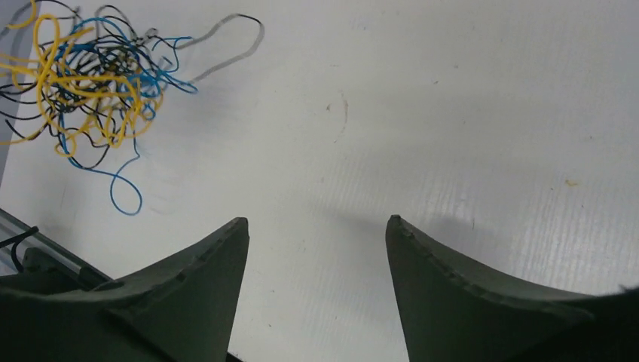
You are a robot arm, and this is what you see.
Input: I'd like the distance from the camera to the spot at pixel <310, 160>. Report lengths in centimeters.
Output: 27.7 cm
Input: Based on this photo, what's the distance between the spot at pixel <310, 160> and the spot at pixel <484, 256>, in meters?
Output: 0.149 m
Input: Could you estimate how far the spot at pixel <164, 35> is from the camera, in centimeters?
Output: 38.5 cm
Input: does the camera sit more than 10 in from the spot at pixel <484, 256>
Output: no
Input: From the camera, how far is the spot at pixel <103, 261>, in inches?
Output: 15.7 in
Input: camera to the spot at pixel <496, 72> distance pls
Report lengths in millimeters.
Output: 217 mm
